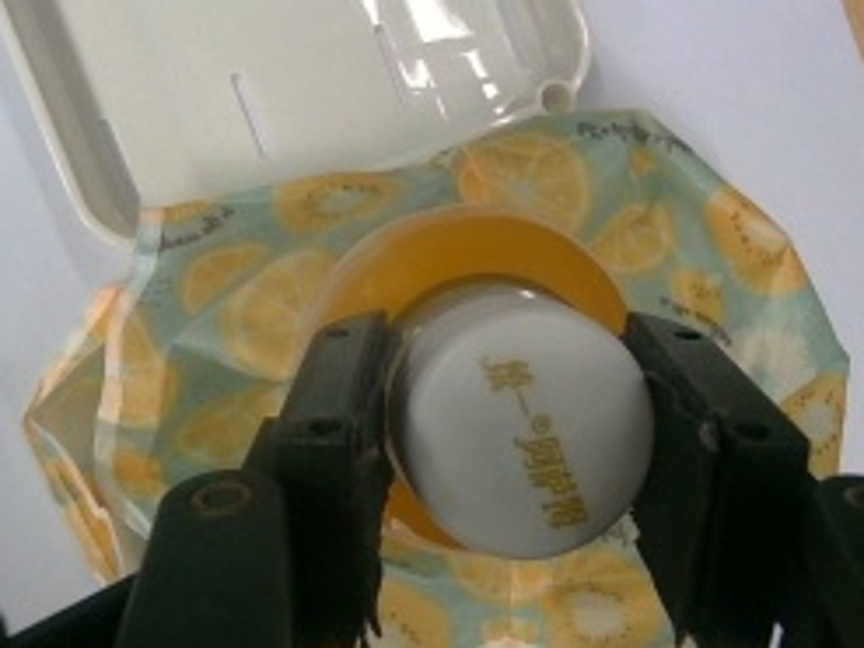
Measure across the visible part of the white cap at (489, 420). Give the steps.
True size ≈ 3.1 cm
Opposite edges: (390, 420), (652, 420)
Size in the image = 652 - 390 = 262 px
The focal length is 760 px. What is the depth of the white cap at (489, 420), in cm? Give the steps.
Depth = focal length · true size / size in the image = 760 · 3.1 / 262 = 9.0 cm
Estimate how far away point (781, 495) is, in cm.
7.6
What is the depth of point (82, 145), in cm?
29.4
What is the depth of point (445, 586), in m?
0.261
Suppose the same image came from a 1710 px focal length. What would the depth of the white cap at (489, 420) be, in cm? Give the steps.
Depth = focal length · true size / size in the image = 1710 · 3.1 / 262 = 20.2 cm
